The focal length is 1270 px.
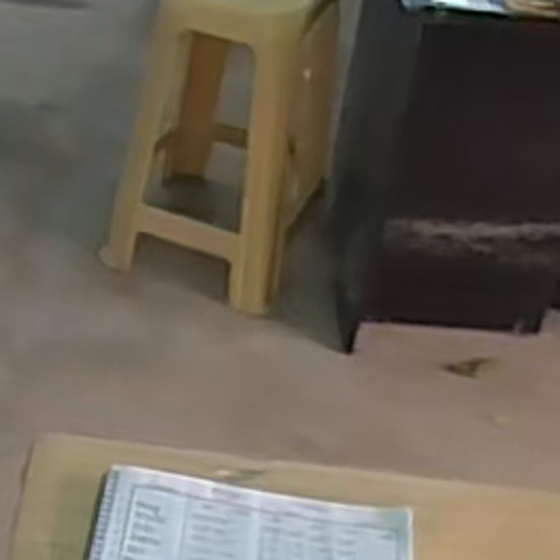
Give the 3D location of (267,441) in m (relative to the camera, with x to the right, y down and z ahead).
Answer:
(-0.027, 0.336, 2.637)

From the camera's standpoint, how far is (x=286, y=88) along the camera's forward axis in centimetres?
290.4

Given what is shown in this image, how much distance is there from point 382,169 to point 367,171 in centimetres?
3.3

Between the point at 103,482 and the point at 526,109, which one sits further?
the point at 526,109

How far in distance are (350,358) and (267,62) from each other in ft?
2.254

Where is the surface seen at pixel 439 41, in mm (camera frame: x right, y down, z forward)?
(321, -483, 2665)

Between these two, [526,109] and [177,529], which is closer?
[177,529]

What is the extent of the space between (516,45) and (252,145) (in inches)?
23.62

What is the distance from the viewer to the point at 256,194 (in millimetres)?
2962

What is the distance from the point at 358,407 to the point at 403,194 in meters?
0.488

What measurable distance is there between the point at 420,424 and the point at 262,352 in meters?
0.409

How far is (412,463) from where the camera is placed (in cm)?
270.7

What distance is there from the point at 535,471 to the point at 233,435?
68.2 cm

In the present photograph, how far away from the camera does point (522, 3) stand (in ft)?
7.560

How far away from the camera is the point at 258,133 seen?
114.31 inches

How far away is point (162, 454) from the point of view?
97.0 centimetres

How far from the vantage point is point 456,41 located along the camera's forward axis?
8.849ft

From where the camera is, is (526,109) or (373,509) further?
(526,109)

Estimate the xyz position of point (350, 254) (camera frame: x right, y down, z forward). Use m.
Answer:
(0.159, -0.057, 2.965)

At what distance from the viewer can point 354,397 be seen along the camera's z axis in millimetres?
2762

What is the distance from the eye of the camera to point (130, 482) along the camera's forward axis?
0.930 metres
